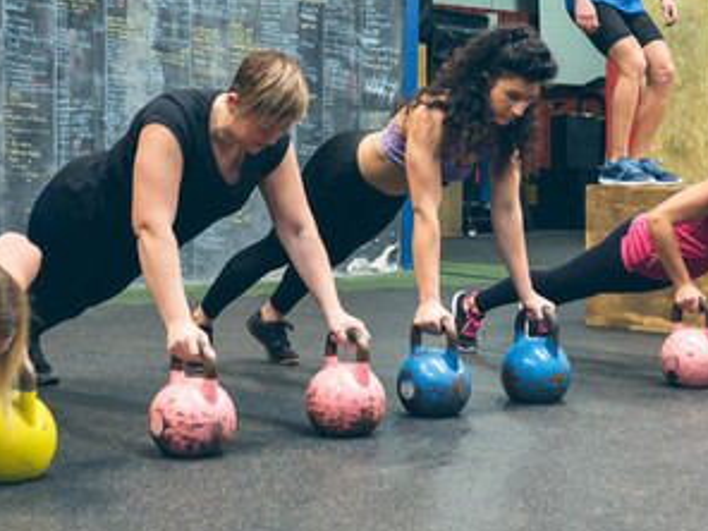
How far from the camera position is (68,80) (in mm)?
6358

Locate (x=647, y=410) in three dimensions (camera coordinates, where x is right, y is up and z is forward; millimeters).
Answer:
(675, -333, 3041)

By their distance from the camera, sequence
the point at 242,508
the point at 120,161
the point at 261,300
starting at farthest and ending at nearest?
1. the point at 261,300
2. the point at 120,161
3. the point at 242,508

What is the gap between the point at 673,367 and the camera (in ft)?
11.0

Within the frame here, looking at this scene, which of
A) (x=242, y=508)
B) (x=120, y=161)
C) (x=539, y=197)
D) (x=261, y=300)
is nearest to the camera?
(x=242, y=508)

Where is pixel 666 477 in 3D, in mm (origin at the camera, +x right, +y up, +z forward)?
(541, -367, 2289)

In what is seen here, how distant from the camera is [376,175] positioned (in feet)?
11.6

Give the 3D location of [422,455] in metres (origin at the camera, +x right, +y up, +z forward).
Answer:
(0.13, -0.36, 2.50)

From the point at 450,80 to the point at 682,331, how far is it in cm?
88

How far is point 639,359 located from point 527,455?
1.60m

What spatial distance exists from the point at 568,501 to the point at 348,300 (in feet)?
13.1

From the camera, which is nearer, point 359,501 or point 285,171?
point 359,501

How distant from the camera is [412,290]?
21.7 feet

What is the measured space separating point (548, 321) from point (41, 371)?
52.9 inches

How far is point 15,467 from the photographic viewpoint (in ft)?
7.37

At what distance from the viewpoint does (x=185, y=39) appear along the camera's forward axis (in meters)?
6.74

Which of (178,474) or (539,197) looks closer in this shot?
(178,474)

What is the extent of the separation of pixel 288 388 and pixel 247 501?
131cm

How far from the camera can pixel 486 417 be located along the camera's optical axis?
9.64 ft

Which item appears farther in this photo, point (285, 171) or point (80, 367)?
point (80, 367)

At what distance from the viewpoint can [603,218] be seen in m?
4.82

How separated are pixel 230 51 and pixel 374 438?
4549 mm

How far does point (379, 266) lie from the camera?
25.1ft
